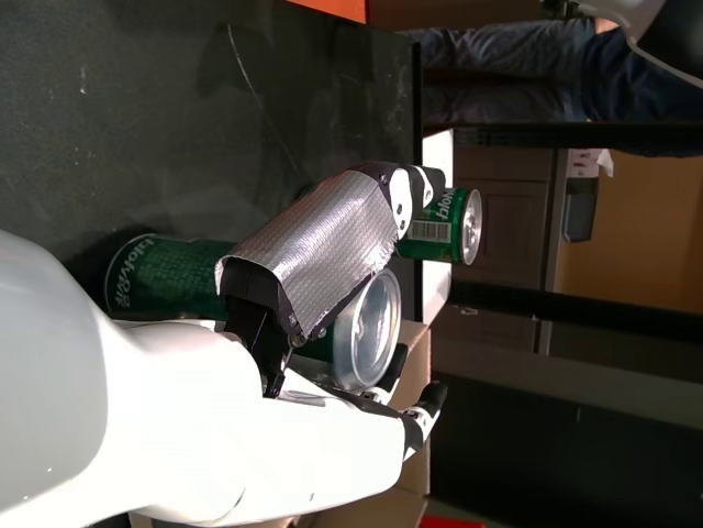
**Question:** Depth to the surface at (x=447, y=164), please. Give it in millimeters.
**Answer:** 707

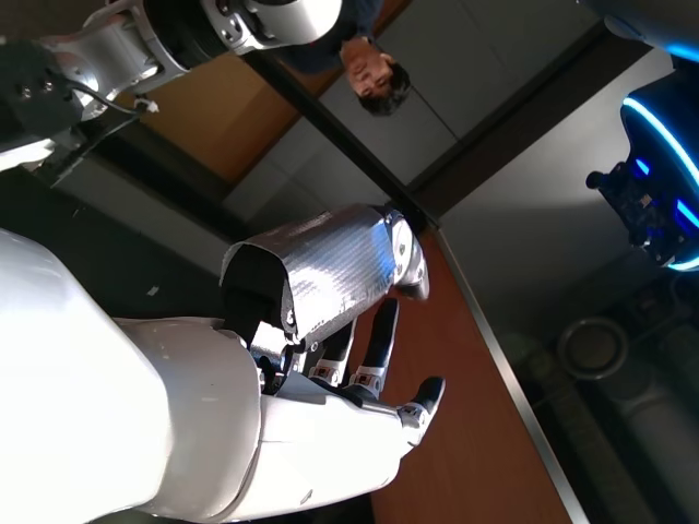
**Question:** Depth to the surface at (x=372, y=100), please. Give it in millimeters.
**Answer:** 1591

